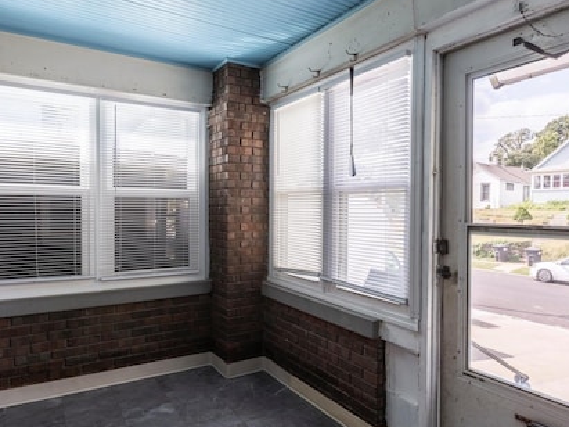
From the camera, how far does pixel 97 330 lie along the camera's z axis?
3567 millimetres

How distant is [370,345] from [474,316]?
781 mm

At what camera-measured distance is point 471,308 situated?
2.24 meters

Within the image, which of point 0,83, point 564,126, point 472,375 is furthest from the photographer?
point 0,83

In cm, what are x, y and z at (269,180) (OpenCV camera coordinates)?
(-15, -31, 397)

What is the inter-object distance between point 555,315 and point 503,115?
0.97 metres

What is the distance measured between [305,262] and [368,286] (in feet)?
2.48

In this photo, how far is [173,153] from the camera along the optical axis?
3.97m

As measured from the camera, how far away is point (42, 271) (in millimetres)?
3397

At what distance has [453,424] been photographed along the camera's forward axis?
7.62ft

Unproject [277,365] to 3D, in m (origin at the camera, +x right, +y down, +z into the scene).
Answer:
(-0.06, 1.36, 3.75)

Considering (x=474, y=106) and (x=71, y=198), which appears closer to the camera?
(x=474, y=106)

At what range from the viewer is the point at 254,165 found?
3.89 metres

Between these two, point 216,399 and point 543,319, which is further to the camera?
point 216,399

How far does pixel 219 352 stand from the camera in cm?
394

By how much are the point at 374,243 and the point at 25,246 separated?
2.73 meters

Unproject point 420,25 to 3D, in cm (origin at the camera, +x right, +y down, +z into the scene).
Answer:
(77, -106, 240)

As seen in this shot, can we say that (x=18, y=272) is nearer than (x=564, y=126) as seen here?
No

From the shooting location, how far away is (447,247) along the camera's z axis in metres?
2.34

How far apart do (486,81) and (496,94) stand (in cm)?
10

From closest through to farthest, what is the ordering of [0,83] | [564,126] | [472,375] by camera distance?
[564,126] < [472,375] < [0,83]

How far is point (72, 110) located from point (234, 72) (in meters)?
1.42

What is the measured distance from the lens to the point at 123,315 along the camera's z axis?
368cm
